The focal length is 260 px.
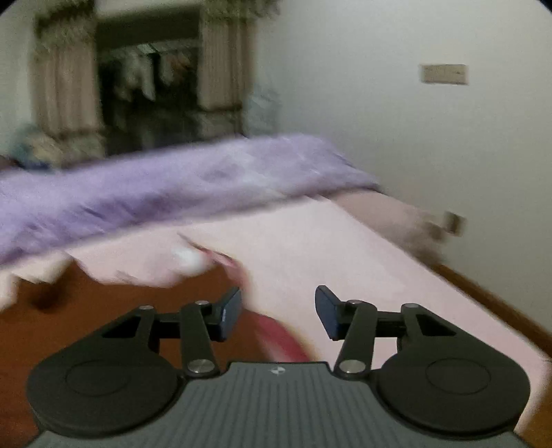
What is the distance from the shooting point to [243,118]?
8.118 ft

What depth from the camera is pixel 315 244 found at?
1.450 feet

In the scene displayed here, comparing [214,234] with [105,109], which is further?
[105,109]

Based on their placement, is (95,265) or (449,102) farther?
(449,102)

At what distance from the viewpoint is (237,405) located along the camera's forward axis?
0.04 meters

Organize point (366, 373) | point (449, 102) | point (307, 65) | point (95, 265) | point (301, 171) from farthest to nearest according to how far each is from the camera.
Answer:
point (307, 65) → point (449, 102) → point (301, 171) → point (95, 265) → point (366, 373)

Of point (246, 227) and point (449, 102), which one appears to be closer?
point (246, 227)

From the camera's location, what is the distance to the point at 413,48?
0.89 m

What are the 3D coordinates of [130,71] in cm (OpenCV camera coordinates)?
(-175.1, -188.2, 220.6)

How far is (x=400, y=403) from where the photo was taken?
0.04 m

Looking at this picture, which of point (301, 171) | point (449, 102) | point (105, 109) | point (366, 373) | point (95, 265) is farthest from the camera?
point (105, 109)

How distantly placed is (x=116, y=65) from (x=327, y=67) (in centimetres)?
245.5

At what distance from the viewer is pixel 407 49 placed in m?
0.92

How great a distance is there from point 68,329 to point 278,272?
29.8cm

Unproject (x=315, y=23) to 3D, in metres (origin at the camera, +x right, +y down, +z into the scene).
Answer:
(0.263, -1.554, 1.442)

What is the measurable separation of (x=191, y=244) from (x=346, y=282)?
11.18 inches

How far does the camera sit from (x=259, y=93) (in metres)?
2.34

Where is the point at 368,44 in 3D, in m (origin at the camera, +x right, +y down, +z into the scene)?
(0.506, -1.066, 1.121)

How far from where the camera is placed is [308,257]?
40.4 cm

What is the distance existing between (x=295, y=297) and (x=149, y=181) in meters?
0.56

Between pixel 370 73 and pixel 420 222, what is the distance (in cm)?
109.5

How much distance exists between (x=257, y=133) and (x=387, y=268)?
7.757ft

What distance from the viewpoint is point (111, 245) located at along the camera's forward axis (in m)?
0.46
